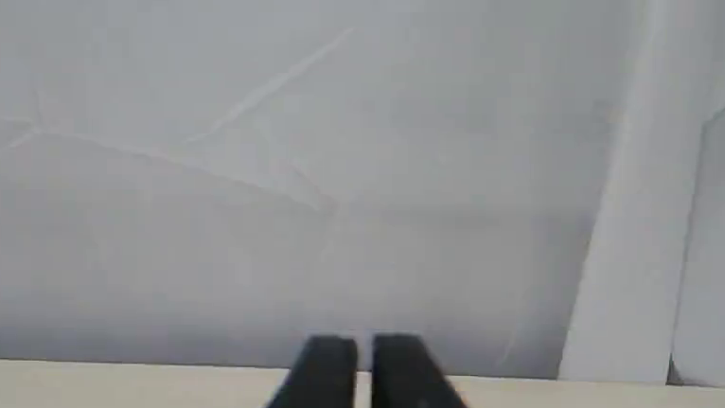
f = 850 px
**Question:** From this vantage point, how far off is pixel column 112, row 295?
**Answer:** Approx. 718 millimetres

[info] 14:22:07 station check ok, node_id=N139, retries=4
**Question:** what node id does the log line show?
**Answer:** N139

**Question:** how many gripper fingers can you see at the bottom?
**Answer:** there are two gripper fingers.

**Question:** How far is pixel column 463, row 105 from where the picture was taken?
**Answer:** Approx. 698 millimetres

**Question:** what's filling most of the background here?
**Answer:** a creased, pale sheet

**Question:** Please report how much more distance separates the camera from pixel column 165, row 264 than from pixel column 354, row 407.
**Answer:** Approx. 612 millimetres

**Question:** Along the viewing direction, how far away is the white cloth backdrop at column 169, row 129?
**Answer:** Approx. 685 millimetres

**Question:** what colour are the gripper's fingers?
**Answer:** they're black or very dark grey.

